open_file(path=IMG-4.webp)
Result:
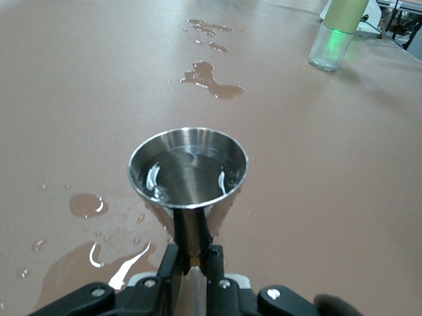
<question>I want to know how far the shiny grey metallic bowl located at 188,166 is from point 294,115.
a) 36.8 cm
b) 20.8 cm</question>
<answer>a) 36.8 cm</answer>
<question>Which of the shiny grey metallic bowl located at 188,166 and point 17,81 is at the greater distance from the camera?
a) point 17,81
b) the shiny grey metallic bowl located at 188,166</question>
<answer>a) point 17,81</answer>
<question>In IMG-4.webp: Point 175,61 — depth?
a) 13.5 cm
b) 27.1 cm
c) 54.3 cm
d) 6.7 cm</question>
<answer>c) 54.3 cm</answer>
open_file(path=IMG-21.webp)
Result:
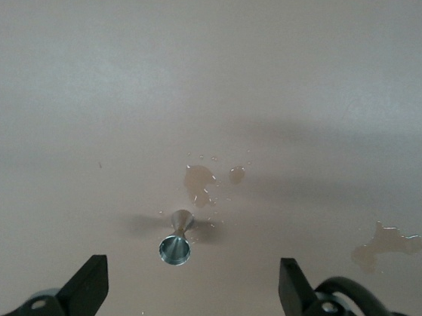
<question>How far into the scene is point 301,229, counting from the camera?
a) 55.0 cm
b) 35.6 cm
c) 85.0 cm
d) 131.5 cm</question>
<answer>a) 55.0 cm</answer>
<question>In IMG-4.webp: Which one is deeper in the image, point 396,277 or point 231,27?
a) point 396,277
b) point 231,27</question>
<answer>b) point 231,27</answer>
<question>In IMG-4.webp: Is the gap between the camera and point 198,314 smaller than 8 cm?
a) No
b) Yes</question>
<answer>a) No</answer>
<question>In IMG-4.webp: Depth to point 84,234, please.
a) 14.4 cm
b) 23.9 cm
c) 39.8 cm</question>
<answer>b) 23.9 cm</answer>
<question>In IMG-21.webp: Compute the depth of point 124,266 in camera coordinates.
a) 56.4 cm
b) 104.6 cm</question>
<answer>a) 56.4 cm</answer>
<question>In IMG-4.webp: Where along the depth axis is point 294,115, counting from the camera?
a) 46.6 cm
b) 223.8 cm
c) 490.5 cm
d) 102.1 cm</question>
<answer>a) 46.6 cm</answer>
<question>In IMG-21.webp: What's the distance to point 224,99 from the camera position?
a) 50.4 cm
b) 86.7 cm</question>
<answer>a) 50.4 cm</answer>
